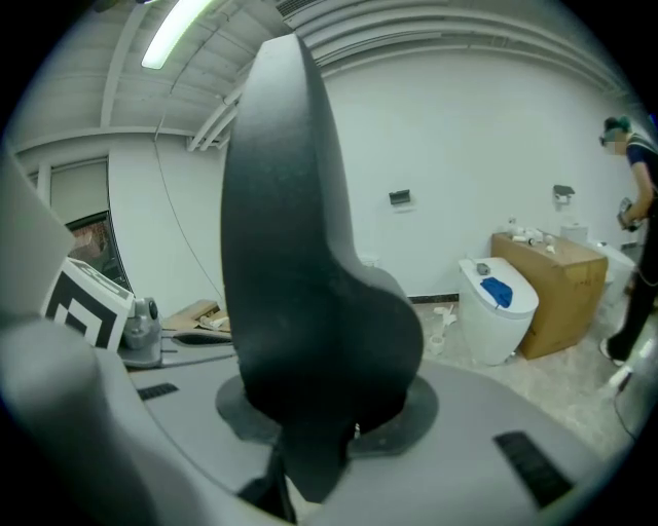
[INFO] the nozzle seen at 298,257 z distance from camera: 5.7cm.
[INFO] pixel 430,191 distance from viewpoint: 106.7cm.
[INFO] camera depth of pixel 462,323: 96.1cm.
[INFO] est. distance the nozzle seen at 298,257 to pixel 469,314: 125.9cm.
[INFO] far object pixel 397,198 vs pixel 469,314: Pixel 397,198.
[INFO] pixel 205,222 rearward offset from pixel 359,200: 34.6cm.
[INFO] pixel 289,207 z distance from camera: 5.7cm.
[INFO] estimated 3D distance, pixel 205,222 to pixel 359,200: 192.6cm.
